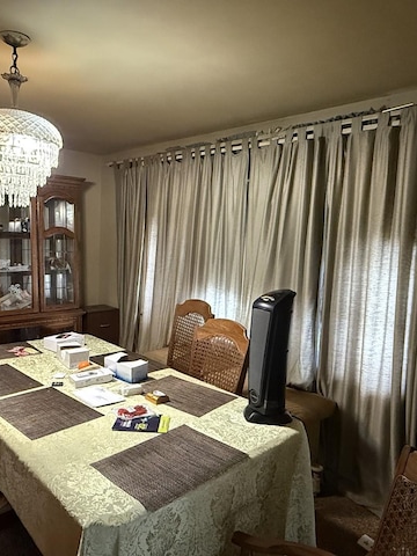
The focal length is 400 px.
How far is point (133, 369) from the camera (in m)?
1.965
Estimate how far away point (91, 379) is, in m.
1.913
